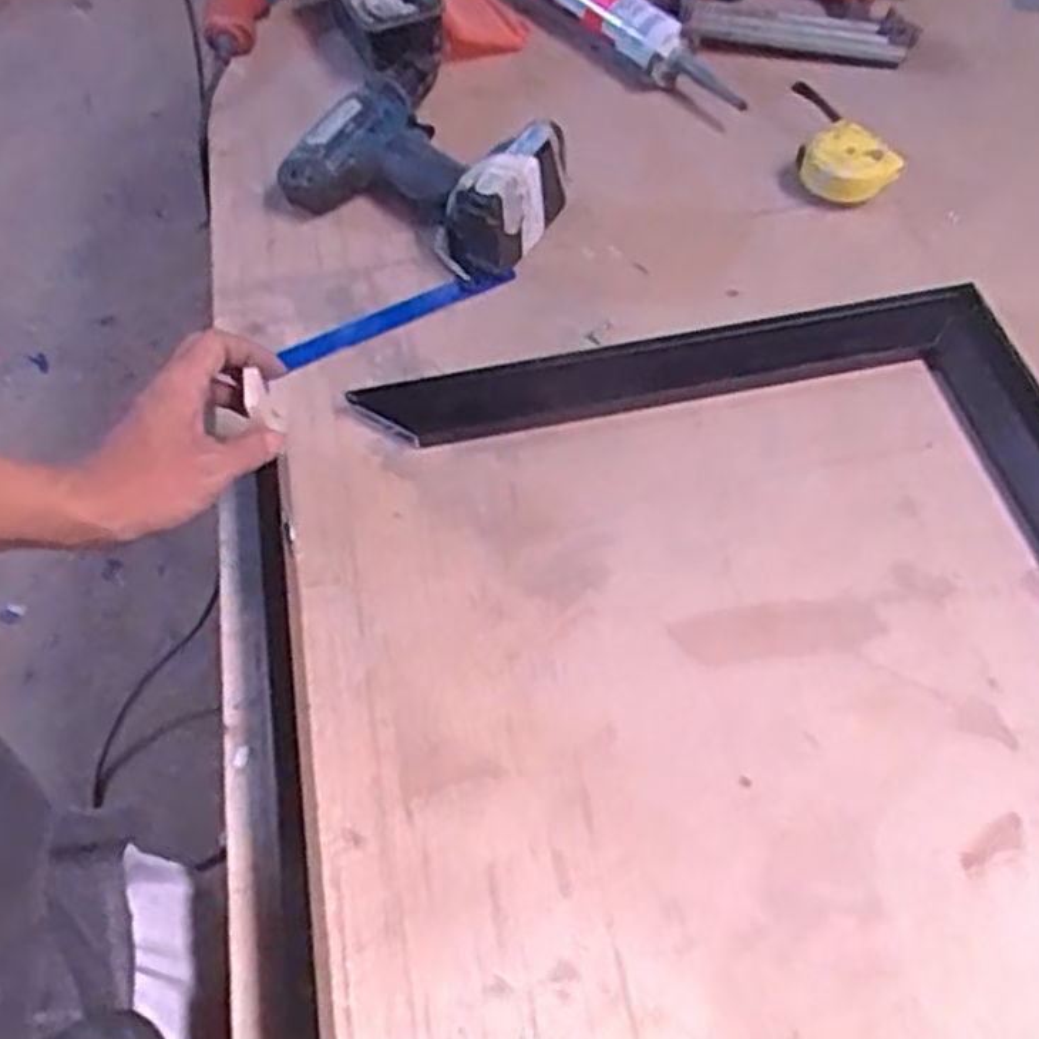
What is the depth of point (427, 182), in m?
0.761
